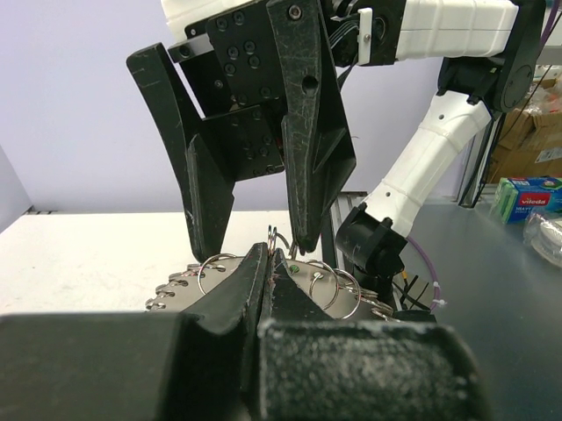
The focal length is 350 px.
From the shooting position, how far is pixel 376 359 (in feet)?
0.102

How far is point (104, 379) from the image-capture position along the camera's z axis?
0.030 m

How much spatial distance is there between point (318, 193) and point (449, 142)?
0.323 metres

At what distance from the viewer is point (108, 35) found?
0.634 m

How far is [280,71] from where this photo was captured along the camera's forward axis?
180 mm

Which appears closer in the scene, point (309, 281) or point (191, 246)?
point (309, 281)

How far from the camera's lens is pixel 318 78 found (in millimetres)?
159

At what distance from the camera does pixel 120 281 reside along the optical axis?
0.607 m

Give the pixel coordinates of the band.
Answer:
[200,273]

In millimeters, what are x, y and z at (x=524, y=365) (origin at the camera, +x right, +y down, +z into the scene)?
(320, 197, 445)

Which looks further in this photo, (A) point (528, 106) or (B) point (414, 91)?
(A) point (528, 106)

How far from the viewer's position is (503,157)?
31.42 inches

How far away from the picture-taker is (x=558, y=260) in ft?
1.870

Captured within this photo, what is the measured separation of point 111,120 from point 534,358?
84.0 centimetres

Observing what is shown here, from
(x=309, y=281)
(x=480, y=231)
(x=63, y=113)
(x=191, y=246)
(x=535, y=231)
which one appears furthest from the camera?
(x=63, y=113)

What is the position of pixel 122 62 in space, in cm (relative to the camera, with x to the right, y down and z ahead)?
(-30.2, -29.3, 66.0)

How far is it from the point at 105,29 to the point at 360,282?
2.089ft

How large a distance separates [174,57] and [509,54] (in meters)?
0.371
